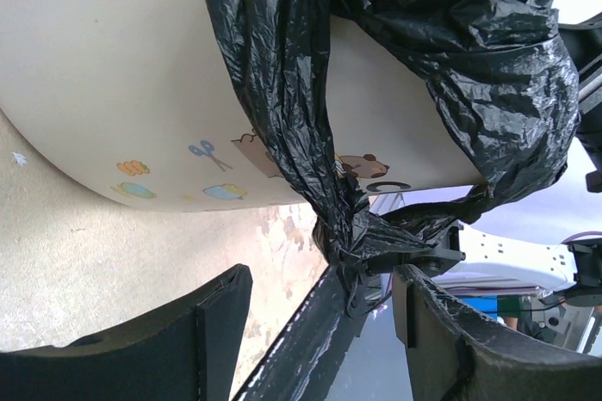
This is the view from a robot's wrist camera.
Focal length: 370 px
How far is the small cartoon bear at (362, 167) in front of your fingers, counting only the direction they point? Tell me briefly. Answer: The small cartoon bear at (362, 167) is 35 mm ahead.
Operator check: the small cartoon bear at (362, 167) left or right of TCP? Tell me briefly. Answer: Right.
